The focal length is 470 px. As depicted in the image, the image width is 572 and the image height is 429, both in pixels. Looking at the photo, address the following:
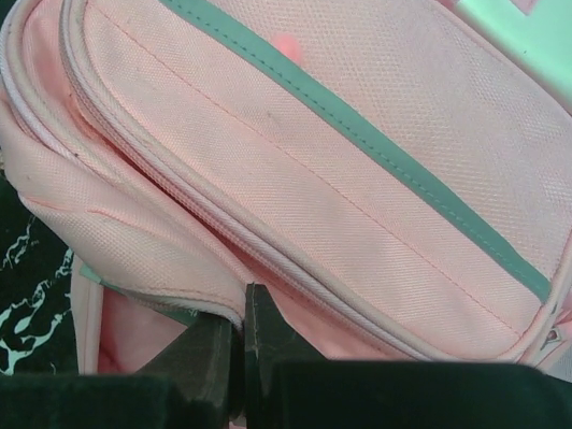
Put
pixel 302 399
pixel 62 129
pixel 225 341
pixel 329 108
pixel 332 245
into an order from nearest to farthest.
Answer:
pixel 302 399, pixel 225 341, pixel 62 129, pixel 332 245, pixel 329 108

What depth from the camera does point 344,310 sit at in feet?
0.493

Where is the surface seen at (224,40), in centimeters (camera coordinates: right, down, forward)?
(-2.3, -6.5, 17.4)

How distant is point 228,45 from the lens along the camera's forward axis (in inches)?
6.85

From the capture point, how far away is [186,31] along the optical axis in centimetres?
16.9

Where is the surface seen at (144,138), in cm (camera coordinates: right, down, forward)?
(-4.4, -2.4, 14.3)

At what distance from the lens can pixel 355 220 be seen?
0.544 ft

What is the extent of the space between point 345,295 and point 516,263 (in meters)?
0.073

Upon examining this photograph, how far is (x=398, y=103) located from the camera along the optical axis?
186 mm

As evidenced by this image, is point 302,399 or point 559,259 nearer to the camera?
point 302,399

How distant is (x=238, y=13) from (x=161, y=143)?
0.222 ft

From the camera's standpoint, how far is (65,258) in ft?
1.089

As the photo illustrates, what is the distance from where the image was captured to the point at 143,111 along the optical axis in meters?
0.149

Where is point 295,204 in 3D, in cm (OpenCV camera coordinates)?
(0.3, -0.3, 15.9)

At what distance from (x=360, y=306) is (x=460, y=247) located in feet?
0.163

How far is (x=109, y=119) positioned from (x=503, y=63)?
16.3 cm

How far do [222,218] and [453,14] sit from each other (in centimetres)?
14.1

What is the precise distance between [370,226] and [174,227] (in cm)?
7.1

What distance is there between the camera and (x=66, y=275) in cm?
33.0

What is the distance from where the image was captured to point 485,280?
0.565 ft

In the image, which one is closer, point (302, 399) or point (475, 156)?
point (302, 399)

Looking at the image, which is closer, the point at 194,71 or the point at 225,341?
the point at 225,341

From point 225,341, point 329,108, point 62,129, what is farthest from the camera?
point 329,108
